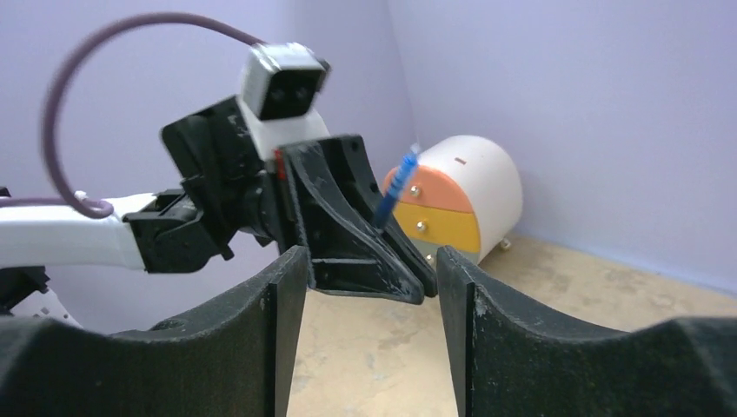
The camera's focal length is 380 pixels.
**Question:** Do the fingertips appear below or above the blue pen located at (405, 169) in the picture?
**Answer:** below

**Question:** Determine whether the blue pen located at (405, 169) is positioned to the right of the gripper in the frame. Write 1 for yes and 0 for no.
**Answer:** 1

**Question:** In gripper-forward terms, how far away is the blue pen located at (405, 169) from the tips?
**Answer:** 6.1 centimeters

